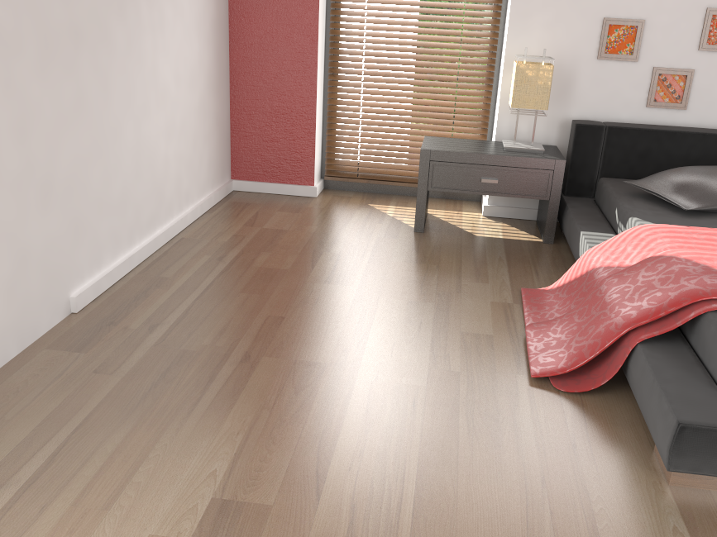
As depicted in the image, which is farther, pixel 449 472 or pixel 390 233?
pixel 390 233

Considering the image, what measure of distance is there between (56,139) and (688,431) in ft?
6.76

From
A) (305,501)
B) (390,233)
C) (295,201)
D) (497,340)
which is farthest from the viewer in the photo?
(295,201)

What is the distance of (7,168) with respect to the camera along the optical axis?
2154 millimetres

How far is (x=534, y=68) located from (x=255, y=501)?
2.63m

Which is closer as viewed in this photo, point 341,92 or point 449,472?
point 449,472

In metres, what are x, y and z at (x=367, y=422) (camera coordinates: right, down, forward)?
(0.03, 0.42, 2.01)

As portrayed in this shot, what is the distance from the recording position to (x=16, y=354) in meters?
2.28

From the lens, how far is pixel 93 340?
240 centimetres

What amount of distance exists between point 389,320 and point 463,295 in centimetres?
42

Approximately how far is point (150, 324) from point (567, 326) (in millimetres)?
1435

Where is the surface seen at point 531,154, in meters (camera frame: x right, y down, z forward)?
(0.85, -0.56, 3.63)

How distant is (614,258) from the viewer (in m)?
2.70

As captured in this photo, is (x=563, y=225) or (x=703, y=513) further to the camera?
(x=563, y=225)

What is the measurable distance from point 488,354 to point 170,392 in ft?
3.40

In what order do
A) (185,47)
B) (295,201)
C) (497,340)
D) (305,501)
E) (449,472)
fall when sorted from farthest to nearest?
(295,201) > (185,47) > (497,340) > (449,472) > (305,501)

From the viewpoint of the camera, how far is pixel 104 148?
9.01ft

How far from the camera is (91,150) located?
2.65m

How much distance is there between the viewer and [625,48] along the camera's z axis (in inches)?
147

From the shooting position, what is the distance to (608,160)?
147 inches

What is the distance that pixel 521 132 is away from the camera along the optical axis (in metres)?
3.94

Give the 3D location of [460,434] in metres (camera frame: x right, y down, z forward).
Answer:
(0.28, 0.45, 1.97)

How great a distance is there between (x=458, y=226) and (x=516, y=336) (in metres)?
1.36
